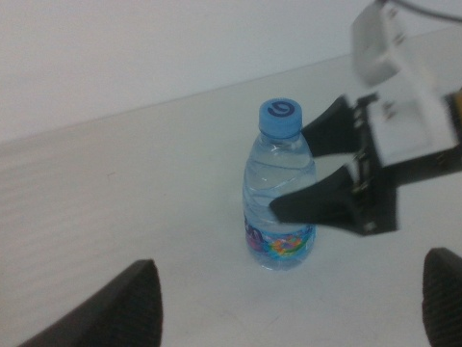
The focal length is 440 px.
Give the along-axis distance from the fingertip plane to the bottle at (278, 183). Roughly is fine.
Something like 22 centimetres.
